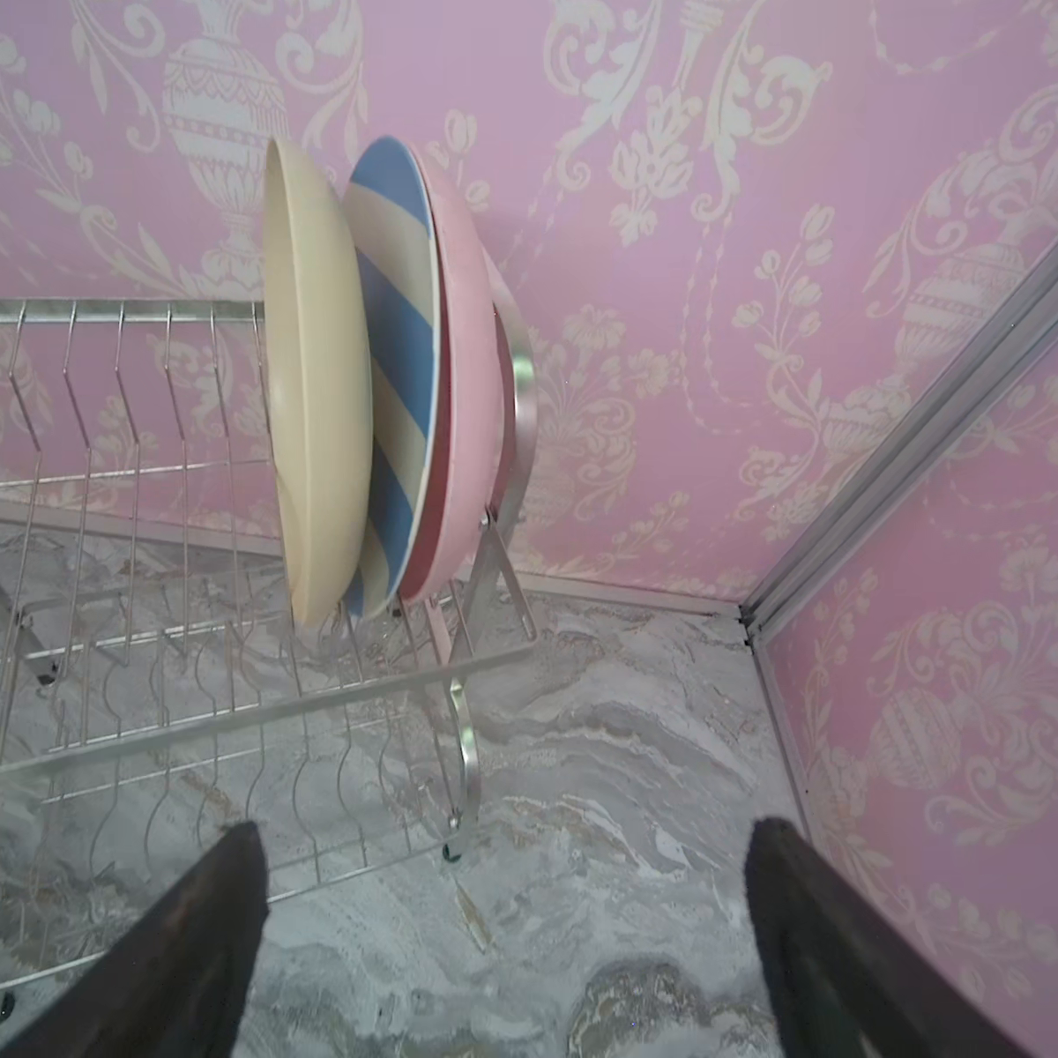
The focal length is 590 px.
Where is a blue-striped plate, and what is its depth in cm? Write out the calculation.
Position in the image: (384, 204)
Endpoints: (391, 137), (394, 592)
Apparent span = √((394 − 391)² + (592 − 137)²) = 455 px
Real span ≈ 17.0 cm
Depth = focal length × real span ÷ apparent span = 590 × 17.0 ÷ 455 = 22.0 cm
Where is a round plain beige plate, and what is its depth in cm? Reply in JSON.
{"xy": [314, 299], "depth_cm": 19.1}
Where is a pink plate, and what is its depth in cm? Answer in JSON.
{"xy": [473, 391], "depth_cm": 20.8}
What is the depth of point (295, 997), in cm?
42.3
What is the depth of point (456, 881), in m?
0.490
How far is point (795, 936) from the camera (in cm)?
8.0
